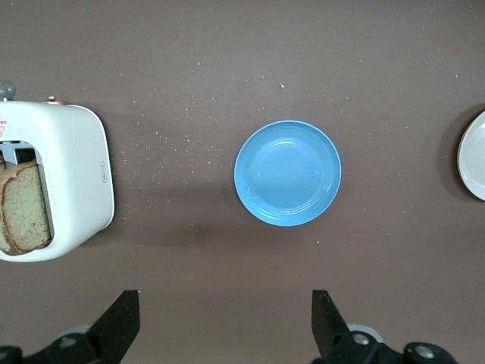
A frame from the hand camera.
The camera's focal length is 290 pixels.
1. Suppose the lens faces south horizontally: is the toaster more to the west or east of the image centre?
East.
2. Suppose a fan blew on the toaster from the side that faces away from the centre of the picture. Which way would it get pushed, right or left?
Right.
